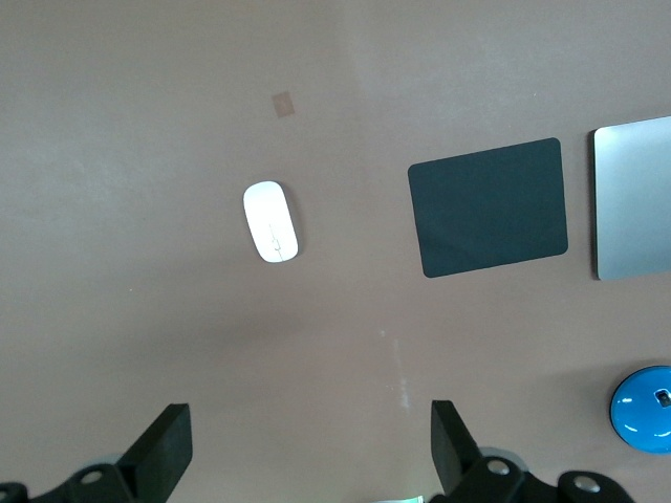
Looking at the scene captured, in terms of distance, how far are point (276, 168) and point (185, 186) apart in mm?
129

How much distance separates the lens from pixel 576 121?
53.0 cm

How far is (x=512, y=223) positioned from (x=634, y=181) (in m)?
0.17

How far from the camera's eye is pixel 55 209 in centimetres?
56.7

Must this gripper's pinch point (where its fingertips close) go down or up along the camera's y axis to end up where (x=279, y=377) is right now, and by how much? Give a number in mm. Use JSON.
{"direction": "down", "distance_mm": 123}

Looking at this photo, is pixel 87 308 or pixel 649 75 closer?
pixel 649 75

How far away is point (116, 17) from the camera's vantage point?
0.51m

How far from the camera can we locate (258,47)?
1.695 feet

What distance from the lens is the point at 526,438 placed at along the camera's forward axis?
63.6 centimetres

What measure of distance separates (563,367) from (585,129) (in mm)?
344

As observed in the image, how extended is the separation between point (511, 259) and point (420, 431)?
300 millimetres

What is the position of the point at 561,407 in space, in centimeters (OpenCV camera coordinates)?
(34.4, 23.4, 62.3)

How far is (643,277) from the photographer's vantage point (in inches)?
22.65

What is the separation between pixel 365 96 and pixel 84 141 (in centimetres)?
38.3

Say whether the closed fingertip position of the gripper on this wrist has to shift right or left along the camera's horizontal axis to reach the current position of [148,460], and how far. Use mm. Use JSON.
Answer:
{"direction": "left", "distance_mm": 45}

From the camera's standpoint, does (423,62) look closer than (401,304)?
Yes

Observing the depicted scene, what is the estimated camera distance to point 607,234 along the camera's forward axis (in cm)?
55.8

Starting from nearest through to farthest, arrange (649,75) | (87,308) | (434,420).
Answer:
(434,420) → (649,75) → (87,308)

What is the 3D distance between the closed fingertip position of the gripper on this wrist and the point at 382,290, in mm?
428

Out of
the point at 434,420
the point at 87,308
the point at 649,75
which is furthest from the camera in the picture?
the point at 87,308

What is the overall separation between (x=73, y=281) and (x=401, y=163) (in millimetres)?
500

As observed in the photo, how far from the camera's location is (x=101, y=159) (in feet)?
1.81

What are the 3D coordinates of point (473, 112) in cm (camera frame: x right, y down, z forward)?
(17.6, -18.8, 53.0)

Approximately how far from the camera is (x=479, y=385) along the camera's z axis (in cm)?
61.6

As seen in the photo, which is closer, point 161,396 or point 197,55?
point 197,55

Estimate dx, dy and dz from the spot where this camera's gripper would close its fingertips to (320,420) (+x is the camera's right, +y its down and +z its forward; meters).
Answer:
(-0.019, 0.196, 0.470)

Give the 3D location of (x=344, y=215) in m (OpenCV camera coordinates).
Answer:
(0.008, -0.056, 0.563)
